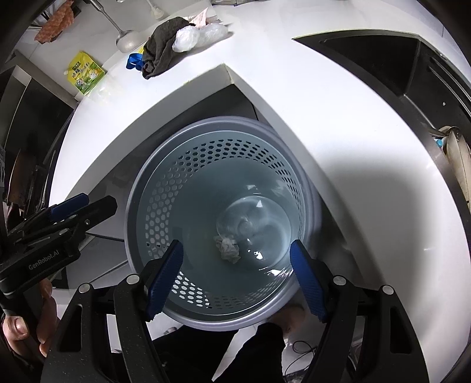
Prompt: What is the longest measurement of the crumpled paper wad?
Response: roughly 7.1 cm

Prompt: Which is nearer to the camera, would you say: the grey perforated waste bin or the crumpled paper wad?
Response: the grey perforated waste bin

